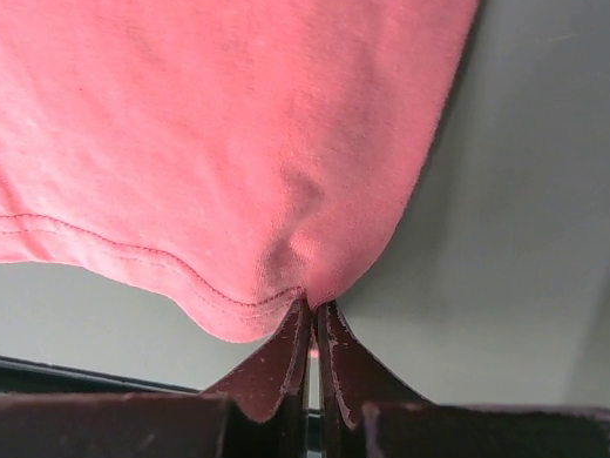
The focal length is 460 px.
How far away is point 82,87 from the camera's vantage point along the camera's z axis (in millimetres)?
120

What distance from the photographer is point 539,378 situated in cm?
15.2

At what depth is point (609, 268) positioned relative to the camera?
4.61 inches

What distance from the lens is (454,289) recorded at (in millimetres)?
136

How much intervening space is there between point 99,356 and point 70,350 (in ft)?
0.051

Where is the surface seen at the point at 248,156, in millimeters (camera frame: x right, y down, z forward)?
(-15, -19, 121)

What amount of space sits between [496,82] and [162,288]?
12.3 cm

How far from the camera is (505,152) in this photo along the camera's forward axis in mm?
105

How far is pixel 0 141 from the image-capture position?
138mm

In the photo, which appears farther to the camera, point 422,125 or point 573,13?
point 422,125

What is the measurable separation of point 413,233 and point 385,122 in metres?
0.034

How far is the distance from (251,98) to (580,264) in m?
0.096

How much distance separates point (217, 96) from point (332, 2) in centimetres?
3.6

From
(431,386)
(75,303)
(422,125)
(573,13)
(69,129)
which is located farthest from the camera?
(75,303)

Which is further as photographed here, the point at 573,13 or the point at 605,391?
the point at 605,391

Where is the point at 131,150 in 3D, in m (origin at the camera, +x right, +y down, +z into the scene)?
(-0.048, -0.021, 0.129)

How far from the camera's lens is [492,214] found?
0.382ft

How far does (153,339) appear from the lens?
19.7cm

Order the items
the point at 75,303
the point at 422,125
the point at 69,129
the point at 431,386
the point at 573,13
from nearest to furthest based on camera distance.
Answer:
1. the point at 573,13
2. the point at 422,125
3. the point at 69,129
4. the point at 431,386
5. the point at 75,303

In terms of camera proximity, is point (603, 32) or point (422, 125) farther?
point (422, 125)

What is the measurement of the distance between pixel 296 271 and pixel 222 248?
2.4 centimetres

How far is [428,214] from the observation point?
0.399ft

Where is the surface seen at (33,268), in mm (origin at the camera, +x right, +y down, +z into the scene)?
(-107, 16, 184)
